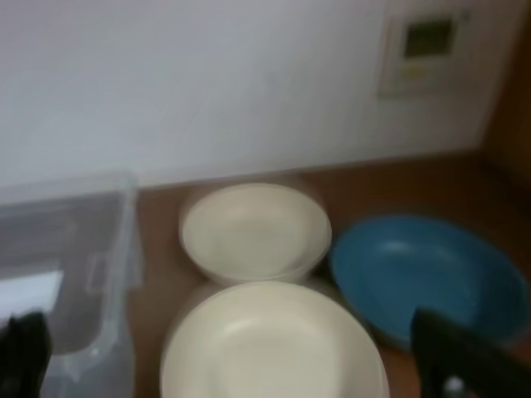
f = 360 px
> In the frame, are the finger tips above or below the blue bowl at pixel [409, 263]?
below
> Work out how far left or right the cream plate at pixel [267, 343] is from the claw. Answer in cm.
4.9 centimetres to the right
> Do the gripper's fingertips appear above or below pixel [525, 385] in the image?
above
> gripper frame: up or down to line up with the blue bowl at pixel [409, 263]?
down
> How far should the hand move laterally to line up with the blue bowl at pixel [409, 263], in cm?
24.0 centimetres to the right
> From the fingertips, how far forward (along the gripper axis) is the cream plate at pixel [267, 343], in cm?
22.0 centimetres
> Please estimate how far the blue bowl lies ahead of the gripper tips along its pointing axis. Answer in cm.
31.2 centimetres
